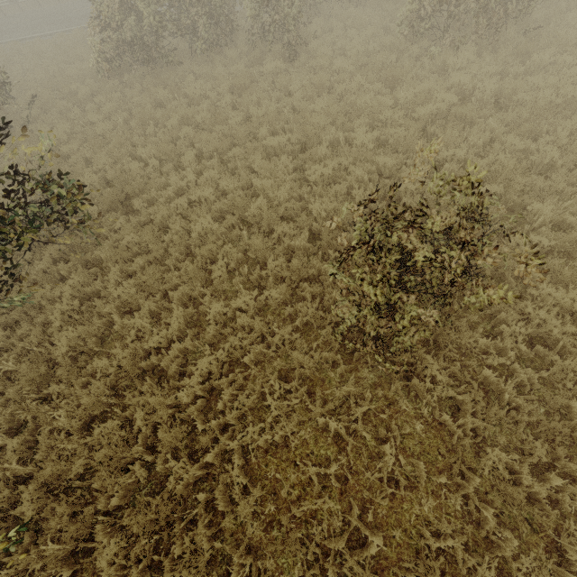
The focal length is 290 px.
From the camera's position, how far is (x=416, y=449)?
13.8ft

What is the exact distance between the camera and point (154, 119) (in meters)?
10.3

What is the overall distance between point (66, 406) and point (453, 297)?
637 centimetres

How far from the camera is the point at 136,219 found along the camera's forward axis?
7.64 meters

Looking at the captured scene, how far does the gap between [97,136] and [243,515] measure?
41.4 feet

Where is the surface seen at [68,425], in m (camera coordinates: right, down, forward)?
(-3.65, 2.26, 4.78)

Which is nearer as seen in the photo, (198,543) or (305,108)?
(198,543)

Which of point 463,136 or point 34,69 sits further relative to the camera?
point 34,69

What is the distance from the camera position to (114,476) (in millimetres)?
4281

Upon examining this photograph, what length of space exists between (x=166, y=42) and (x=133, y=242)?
526 inches

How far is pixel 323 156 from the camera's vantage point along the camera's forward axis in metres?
7.75

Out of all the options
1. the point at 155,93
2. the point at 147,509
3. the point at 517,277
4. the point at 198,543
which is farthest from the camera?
the point at 155,93

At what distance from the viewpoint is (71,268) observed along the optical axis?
688 centimetres

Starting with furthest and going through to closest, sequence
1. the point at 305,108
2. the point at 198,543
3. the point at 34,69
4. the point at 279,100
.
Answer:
1. the point at 34,69
2. the point at 279,100
3. the point at 305,108
4. the point at 198,543

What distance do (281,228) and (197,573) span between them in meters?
5.56

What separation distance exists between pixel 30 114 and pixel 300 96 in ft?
37.0

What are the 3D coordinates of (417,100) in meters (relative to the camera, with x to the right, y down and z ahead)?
(3.58, -5.20, 7.99)

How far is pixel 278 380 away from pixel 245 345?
981mm

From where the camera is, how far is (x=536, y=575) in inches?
129

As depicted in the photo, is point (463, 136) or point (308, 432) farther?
point (463, 136)

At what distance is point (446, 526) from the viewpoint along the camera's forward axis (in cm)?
345

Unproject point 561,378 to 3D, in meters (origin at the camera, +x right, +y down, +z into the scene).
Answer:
(4.05, 1.33, 4.29)

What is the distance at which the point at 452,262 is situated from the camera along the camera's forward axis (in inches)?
105
